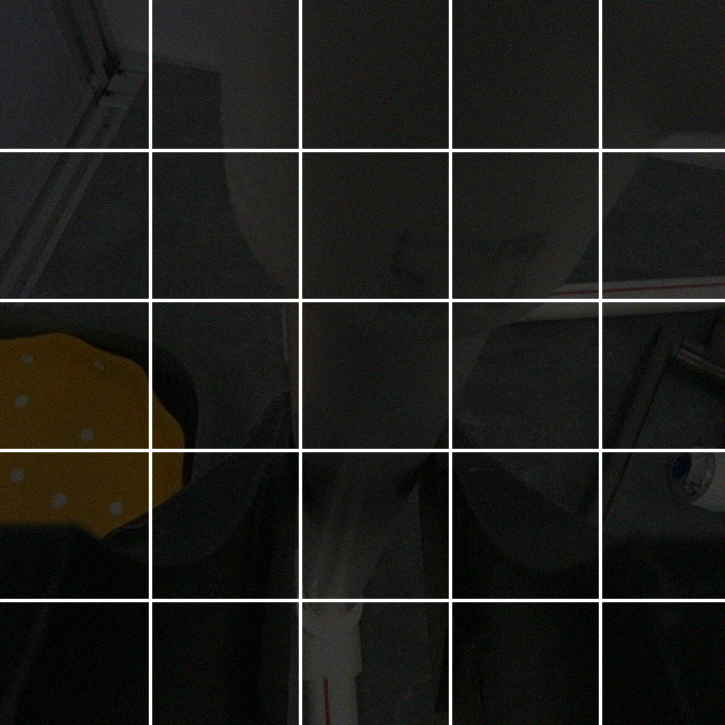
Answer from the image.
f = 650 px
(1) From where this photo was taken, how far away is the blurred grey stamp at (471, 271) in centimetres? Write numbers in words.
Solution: six centimetres
